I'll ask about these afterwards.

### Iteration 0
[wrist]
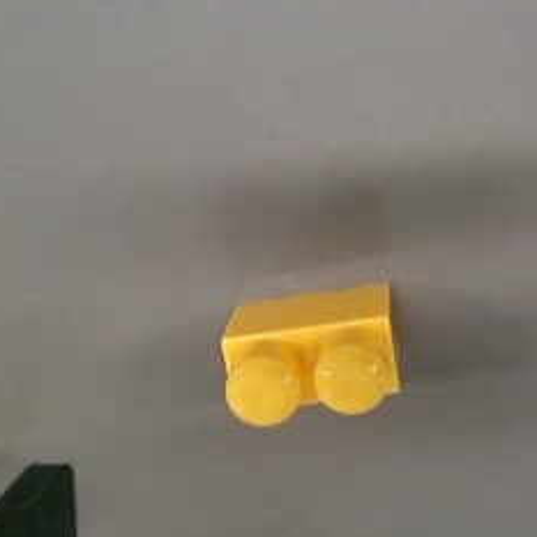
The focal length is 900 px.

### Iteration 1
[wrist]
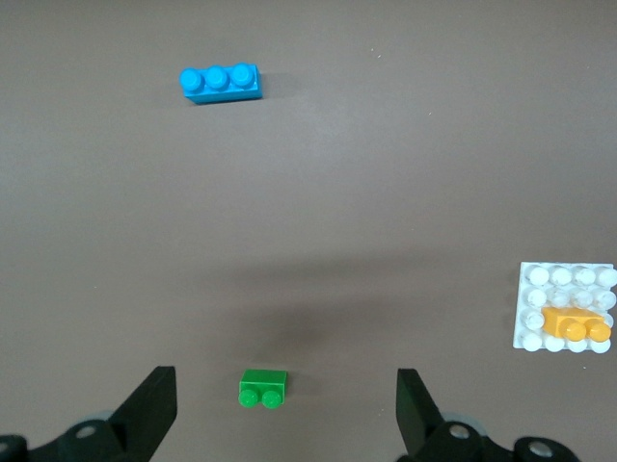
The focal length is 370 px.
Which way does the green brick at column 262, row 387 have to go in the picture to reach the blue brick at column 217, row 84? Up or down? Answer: Up
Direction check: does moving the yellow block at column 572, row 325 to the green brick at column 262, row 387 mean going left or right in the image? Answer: Left
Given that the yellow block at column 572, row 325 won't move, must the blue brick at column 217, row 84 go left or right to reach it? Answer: Right
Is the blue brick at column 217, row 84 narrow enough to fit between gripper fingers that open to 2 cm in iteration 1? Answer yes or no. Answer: No
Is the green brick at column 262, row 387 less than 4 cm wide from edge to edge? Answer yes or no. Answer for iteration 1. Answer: No
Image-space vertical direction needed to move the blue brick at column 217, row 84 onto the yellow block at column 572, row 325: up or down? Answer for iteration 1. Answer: Down
